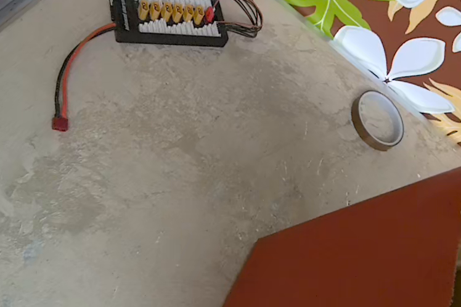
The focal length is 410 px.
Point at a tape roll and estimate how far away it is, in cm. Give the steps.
Position in the image: (371, 98)
Edge pixels: (361, 94), (393, 146)
Span in the image = √((393 − 361)² + (146 − 94)²) = 61 px
Actual span ≈ 8.8 cm
Depth = focal length × actual span ÷ span in the image = 410 × 8.8 ÷ 61 = 59.1 cm
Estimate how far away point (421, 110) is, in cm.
72.4
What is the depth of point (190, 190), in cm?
44.6
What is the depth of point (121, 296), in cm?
37.5
